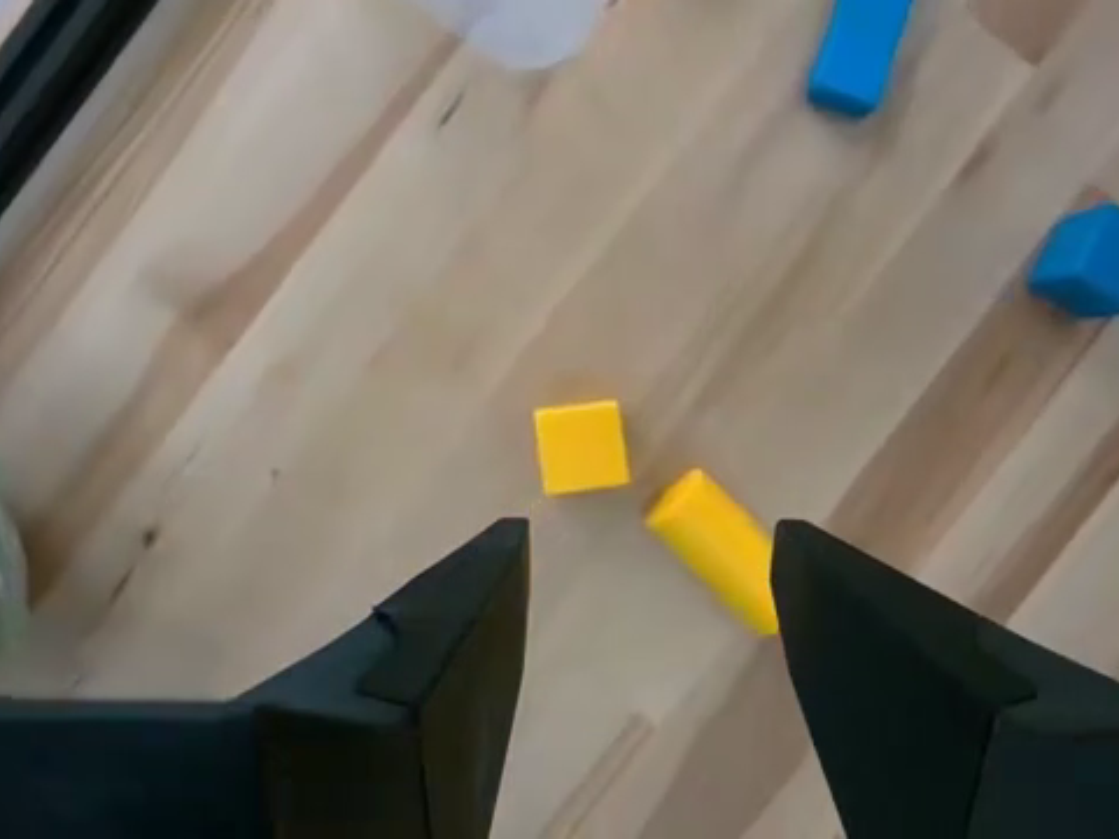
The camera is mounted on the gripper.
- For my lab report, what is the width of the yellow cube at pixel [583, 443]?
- 3.2 cm
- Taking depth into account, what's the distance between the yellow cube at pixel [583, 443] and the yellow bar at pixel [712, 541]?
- 5.9 cm
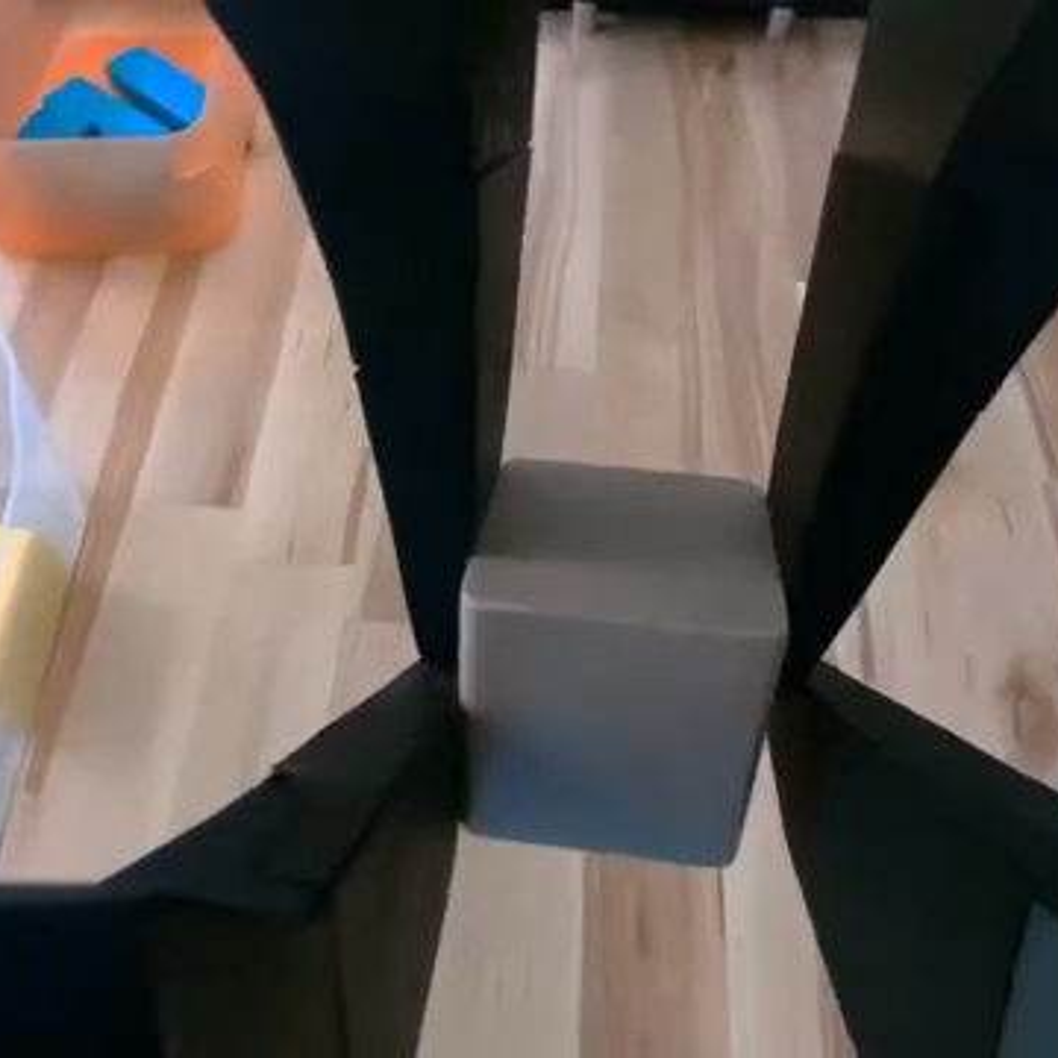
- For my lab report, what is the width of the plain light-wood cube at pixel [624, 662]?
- 3.0 cm
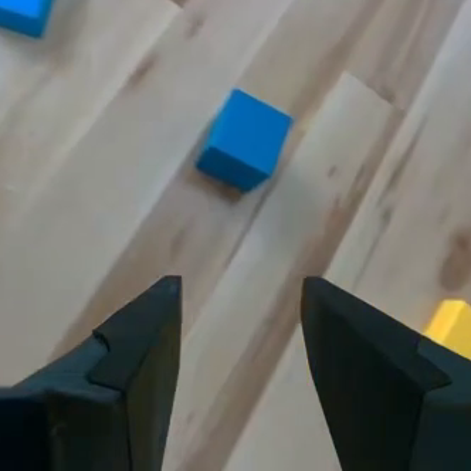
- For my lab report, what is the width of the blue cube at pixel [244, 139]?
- 3.2 cm
